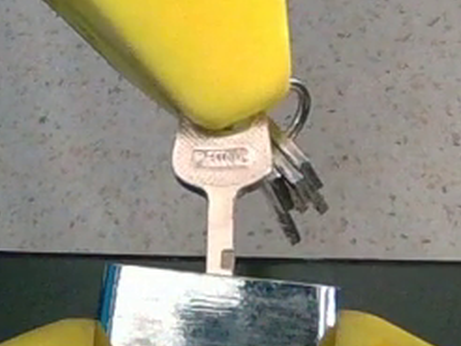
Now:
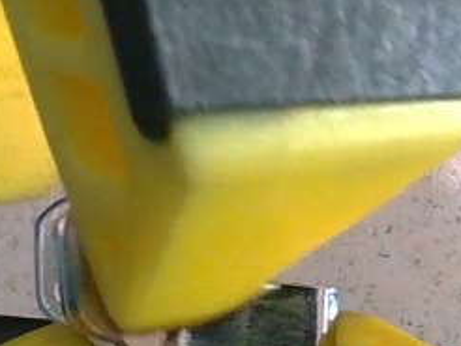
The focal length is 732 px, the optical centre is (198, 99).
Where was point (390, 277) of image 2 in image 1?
out of view
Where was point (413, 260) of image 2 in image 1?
out of view
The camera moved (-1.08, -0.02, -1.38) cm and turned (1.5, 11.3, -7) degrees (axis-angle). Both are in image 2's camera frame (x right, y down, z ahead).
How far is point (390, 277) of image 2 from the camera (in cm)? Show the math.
Same point in image 1: out of view, so can't triangulate
Depth by eye ~ 29.6 cm
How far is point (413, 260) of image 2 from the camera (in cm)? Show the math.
Same point in image 1: out of view, so can't triangulate
Depth by eye ~ 30.0 cm
